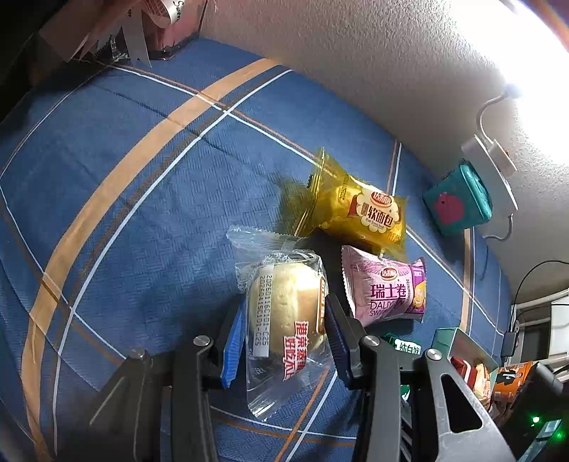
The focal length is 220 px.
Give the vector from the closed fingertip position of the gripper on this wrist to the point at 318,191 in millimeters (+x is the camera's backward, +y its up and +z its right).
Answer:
(-22, 72, 25)

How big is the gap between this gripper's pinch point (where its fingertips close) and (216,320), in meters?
0.05

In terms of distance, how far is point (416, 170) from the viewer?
268mm

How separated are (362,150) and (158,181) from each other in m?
0.22

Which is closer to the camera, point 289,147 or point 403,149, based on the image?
point 289,147

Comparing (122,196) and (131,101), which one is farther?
(131,101)

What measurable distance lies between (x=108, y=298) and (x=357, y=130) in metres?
0.31

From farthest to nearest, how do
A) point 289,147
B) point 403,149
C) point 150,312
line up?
point 403,149
point 289,147
point 150,312

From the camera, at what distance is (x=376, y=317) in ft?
0.47

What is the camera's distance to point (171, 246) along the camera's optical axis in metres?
0.14

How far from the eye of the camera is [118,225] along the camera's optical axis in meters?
0.12

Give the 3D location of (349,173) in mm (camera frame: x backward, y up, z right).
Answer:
(-211, 73, 69)

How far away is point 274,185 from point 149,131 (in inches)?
5.05

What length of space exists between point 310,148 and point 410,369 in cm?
20.1

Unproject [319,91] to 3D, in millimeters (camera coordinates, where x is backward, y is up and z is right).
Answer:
(-245, 209, 49)

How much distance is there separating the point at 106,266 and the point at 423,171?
1.313 ft

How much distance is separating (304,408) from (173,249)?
6.03 inches

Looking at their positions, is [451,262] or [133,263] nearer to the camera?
[133,263]

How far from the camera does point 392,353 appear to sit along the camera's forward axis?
6.6 centimetres

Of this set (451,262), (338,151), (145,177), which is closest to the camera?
(145,177)

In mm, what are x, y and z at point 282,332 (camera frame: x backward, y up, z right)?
(-101, -43, 0)

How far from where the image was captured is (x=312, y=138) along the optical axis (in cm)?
20.9

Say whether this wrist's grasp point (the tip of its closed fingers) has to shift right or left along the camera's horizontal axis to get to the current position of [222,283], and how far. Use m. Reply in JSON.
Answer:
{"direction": "left", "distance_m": 0.041}

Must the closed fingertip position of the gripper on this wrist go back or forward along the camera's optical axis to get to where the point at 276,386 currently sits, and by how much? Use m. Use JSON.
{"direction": "back", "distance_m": 0.029}

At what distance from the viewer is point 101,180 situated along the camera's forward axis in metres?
0.13

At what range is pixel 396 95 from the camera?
0.22m

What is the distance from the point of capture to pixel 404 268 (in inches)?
6.16
